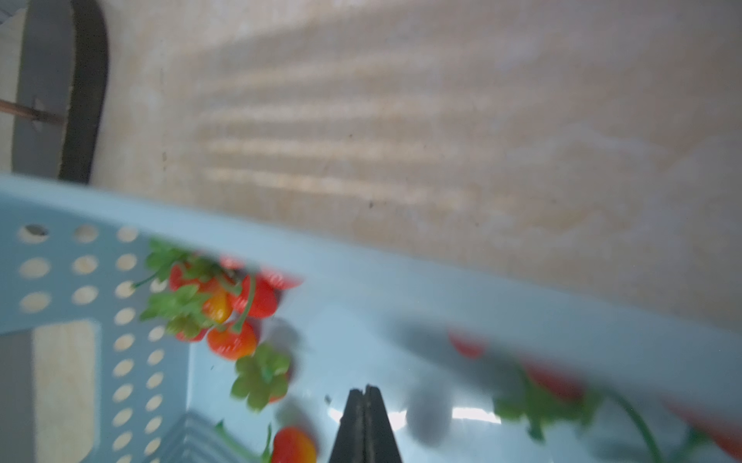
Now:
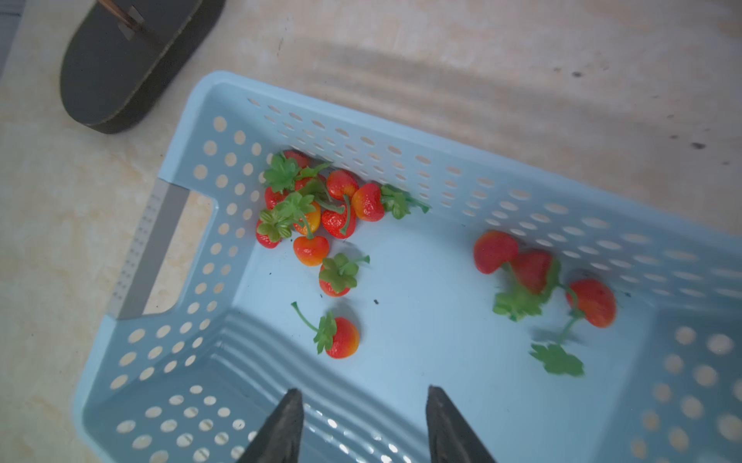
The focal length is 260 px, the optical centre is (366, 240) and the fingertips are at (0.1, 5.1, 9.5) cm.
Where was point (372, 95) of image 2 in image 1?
[265, 102]
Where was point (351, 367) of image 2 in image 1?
out of view
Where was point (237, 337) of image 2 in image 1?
[201, 446]
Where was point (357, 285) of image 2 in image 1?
[297, 380]
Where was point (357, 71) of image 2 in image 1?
[240, 74]
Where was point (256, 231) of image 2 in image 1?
[170, 329]
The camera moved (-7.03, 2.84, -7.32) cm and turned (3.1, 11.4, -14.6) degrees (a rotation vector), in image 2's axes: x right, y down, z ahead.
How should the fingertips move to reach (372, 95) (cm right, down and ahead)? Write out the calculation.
Same point in image 1: (265, 102)
Lens distortion: small
Without the rotation = (265, 102) rotated by (-3.1, -11.4, 14.6) degrees = (245, 80)
Shift in x = 245 - 372 = -127 px
Pixels from centre = 245 - 366 = -121 px
Depth = (focal length * move right - pixels from centre * move ahead) / shift = (260 * (-7.03) - (-121) * (-7.32)) / (-127) = (-1827.8 - 885.72) / (-127) = -2713.52 / (-127) = 21.4 cm
Right of the camera ~ 0.5 cm
Down from the camera ~ -11.1 cm
Offset = (right, down, depth) - fingertips = (0.5, -11.1, 21.4) - (0.1, 5.1, 9.5) = (0.4, -16.2, 11.9) cm
Between the fingers? no
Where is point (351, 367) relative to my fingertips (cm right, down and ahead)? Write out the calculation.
Same point in image 1: out of view, so can't triangulate
Depth ~ 19.2 cm
Right of the camera ~ -1.1 cm
Down from the camera ~ 8.8 cm
Offset = (right, down, depth) - fingertips = (-1.1, 8.8, 19.2) - (0.1, 5.1, 9.5) = (-1.2, 3.7, 9.7) cm
Between the fingers? no
